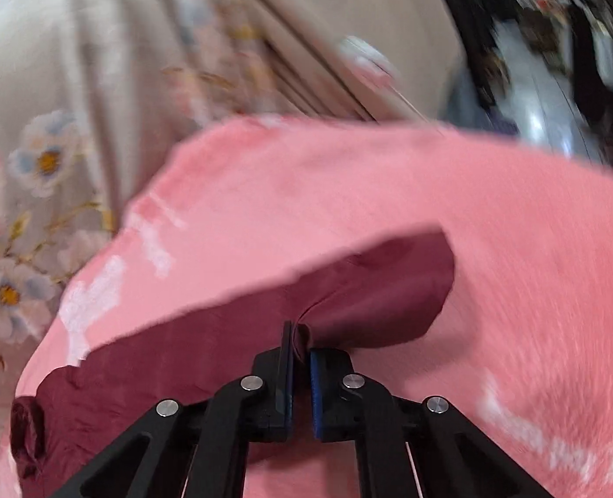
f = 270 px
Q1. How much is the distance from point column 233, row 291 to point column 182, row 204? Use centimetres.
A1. about 26.9 cm

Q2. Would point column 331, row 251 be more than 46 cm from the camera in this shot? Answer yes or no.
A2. no

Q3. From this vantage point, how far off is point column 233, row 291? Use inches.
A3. about 10.6 in

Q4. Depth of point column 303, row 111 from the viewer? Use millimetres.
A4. about 603 mm

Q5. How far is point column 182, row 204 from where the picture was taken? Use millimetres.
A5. about 453 mm

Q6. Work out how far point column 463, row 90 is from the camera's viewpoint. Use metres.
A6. about 0.645 m

